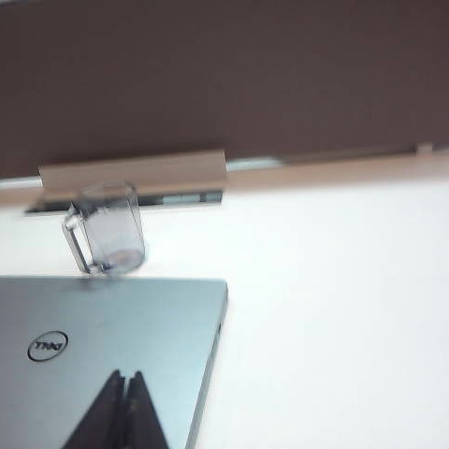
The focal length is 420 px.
From the fingertips, the distance to the cup comes to 16.1 inches.
The depth of the laptop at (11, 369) is 15.8 inches.
Horizontally, the laptop is offset from the gripper to the left.
